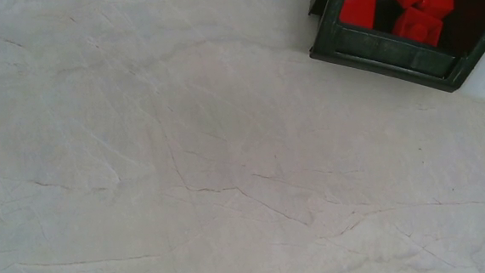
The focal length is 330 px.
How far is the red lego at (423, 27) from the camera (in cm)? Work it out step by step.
Physical span ≈ 3.5 cm
Opposite edges: (398, 19), (440, 33)
Span in the image = √((440 - 398)² + (33 - 19)²) = 44 px
Depth = focal length · physical span / span in the image = 330 · 3.5 / 44 = 26.2 cm
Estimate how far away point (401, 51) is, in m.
0.240
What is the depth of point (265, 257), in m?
0.240
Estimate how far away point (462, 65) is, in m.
0.242
